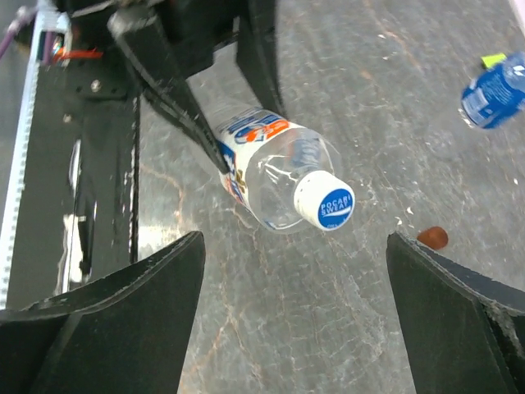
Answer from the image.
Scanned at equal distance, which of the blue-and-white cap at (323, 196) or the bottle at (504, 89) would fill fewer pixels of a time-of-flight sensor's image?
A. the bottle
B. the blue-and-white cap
B. the blue-and-white cap
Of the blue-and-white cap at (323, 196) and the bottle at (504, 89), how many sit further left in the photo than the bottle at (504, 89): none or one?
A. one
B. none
A. one
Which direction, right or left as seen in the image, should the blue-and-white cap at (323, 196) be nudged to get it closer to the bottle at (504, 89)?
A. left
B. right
B. right
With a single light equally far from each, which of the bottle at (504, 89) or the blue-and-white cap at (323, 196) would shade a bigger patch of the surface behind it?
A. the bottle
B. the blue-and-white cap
A. the bottle
